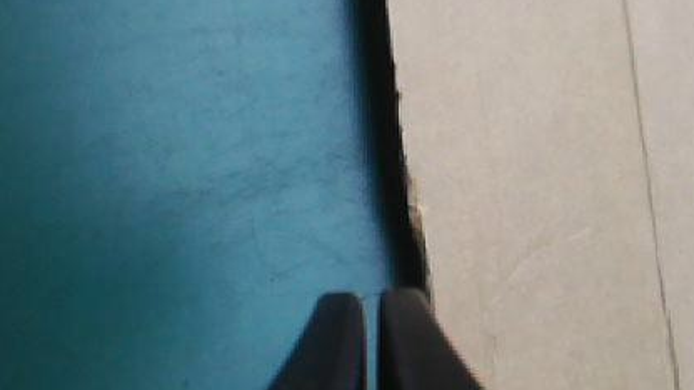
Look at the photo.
To bring the tool in line with the brown box @ 639,77, nudge it right.
To be in line with the teal-green cover @ 90,110, the fingertips should slide 0.076 m to the left.
Depth-wise, along the approach, the teal-green cover @ 90,110 lies in front of the fingers by 0.115 m.
Along the tool axis, the brown box @ 639,77 sits beyond the tool tip by 0.178 m.
